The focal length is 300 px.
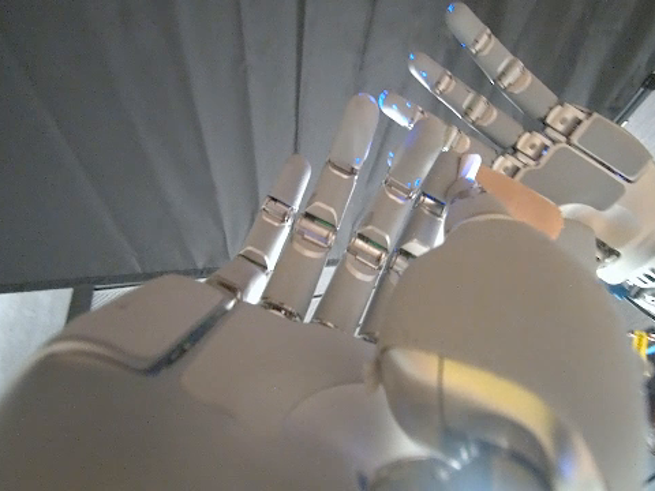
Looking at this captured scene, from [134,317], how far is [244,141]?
0.563 meters

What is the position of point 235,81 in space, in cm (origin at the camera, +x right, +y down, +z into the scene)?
(-14.6, -24.3, 50.8)

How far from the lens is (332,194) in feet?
0.388

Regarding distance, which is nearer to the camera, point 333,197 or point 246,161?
point 333,197

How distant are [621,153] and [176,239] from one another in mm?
753

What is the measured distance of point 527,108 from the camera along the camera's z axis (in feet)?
0.677

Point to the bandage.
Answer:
[520, 205]

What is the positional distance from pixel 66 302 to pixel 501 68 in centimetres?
171.1

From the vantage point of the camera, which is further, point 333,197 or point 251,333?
point 333,197

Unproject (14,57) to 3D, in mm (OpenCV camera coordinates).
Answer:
(-408, -226, 436)

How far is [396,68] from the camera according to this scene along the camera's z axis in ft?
1.778

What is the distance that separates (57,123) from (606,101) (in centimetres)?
107.7

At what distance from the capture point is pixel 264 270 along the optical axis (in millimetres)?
116

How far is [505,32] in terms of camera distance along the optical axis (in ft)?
1.734

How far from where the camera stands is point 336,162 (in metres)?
0.119

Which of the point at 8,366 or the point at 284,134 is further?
the point at 8,366

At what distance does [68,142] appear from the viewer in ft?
1.720

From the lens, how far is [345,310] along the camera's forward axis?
10.5 centimetres
